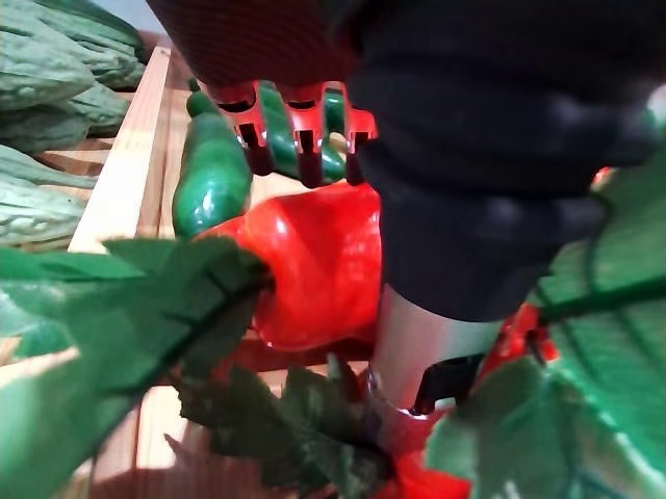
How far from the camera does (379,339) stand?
93 mm

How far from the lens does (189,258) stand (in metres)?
0.110

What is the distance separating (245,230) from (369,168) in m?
0.064

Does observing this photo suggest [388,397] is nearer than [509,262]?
No

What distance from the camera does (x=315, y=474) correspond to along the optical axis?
0.344 ft

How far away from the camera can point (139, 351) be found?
0.098 meters

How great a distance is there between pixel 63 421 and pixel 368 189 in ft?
0.384

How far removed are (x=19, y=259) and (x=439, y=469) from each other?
0.135 m

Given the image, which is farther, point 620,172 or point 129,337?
point 129,337

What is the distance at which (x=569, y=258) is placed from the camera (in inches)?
3.41

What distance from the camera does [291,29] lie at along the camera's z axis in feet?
0.231

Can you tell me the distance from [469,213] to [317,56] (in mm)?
55

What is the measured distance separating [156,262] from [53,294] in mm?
27

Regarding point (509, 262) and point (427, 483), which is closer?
point (509, 262)

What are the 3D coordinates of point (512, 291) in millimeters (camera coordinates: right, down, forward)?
(36, 7, 67)

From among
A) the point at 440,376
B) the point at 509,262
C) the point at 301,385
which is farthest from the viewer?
the point at 301,385

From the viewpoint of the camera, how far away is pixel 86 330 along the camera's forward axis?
3.64 inches

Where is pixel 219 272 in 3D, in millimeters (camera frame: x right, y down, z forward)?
(-44, 5, 112)

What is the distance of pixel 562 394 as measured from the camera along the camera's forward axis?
0.093 metres

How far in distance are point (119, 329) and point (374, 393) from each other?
0.268 feet

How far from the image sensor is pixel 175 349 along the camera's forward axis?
103 mm

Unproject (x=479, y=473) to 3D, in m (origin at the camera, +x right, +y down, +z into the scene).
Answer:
(0.039, 0.061, 0.090)

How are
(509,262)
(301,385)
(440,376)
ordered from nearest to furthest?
(509,262) → (440,376) → (301,385)
